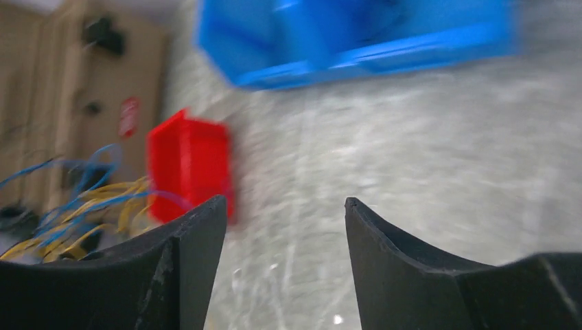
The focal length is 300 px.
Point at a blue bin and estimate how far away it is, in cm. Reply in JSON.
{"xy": [279, 44], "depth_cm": 40.8}
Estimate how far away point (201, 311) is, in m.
0.108
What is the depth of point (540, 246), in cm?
21.2
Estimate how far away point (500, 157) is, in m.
0.232
